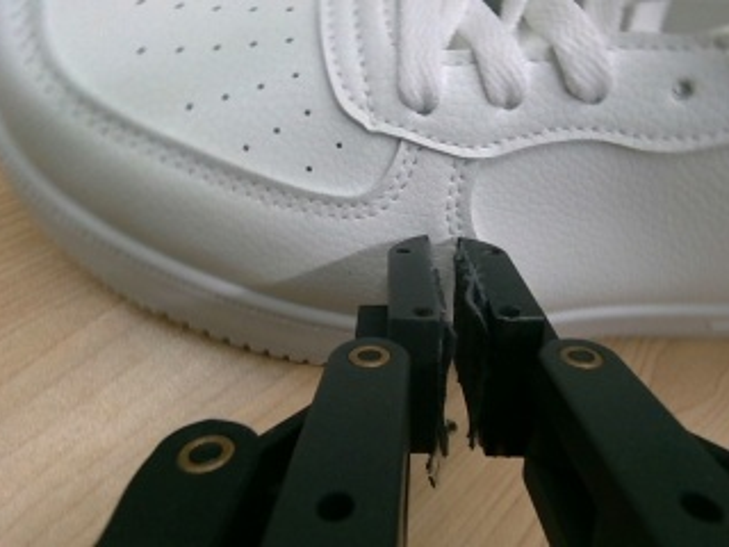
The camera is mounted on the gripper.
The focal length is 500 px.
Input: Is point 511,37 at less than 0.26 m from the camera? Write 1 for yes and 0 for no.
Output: 1
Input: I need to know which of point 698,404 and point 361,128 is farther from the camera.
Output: Point 698,404
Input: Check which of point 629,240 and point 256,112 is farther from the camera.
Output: Point 629,240
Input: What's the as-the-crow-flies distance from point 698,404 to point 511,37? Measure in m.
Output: 0.138 m
